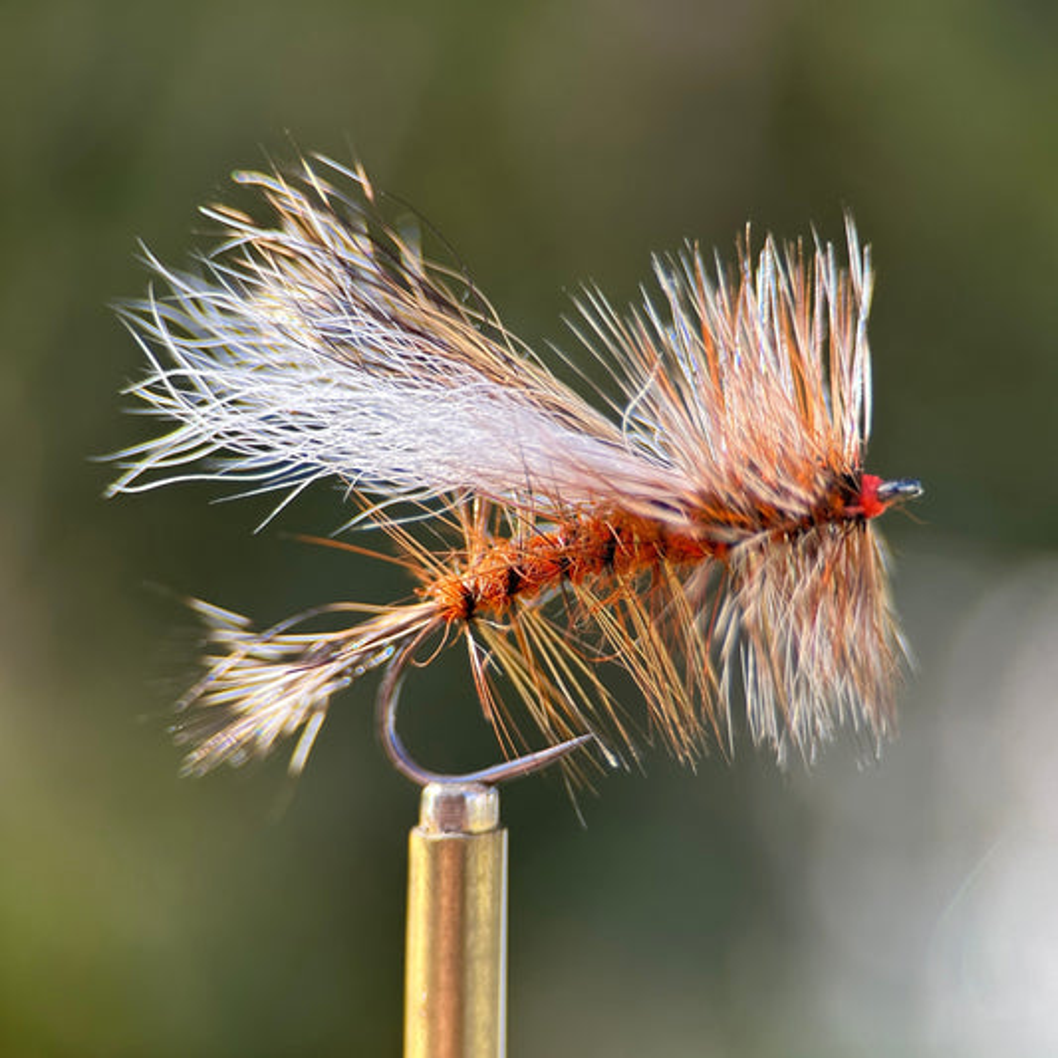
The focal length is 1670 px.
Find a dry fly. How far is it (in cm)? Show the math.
Location: (534, 481)
Edges: (135, 386), (886, 576)
Size in pixels = sqrt((886 - 135)^2 + (576 - 386)^2) = 775 px
True size ≈ 2.7 cm
Distance from the camera = focal length * true size / size in pixels = 1670 * 2.7 / 775 = 5.8 cm
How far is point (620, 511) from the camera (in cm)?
5.6
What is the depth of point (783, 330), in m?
0.057
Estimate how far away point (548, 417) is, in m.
0.058
